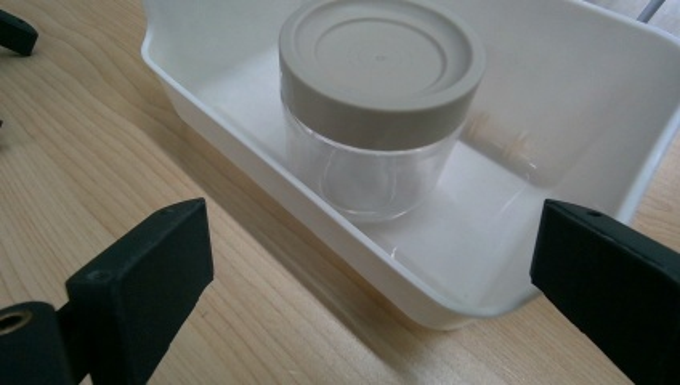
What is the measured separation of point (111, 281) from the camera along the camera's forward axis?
0.06m

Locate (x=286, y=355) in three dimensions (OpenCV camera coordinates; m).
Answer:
(-0.023, 0.071, 0.152)

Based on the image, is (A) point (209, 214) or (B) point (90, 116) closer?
(A) point (209, 214)

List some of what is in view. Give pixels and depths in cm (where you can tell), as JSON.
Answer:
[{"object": "white tray", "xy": [241, 137], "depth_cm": 15.5}, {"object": "beige lid", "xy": [382, 61], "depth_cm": 13.6}, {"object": "clear jar", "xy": [377, 172]}]

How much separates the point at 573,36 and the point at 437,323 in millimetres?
150

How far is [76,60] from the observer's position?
0.26m

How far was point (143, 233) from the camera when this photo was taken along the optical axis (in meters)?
0.07

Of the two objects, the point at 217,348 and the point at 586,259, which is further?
the point at 217,348

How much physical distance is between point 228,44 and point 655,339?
25.3 centimetres

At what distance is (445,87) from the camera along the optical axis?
12.4 centimetres

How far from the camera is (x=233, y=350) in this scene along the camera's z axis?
0.15 m

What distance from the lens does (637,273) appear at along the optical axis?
6.5cm

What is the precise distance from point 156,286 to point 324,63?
3.83 inches

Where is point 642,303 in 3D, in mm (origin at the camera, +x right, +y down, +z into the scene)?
(56, 21, 64)

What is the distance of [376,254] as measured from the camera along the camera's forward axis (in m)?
0.12

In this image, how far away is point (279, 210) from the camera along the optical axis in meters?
0.19

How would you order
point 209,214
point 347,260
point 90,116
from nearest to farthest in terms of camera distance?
point 347,260 → point 209,214 → point 90,116

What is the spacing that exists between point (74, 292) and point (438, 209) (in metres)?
0.17
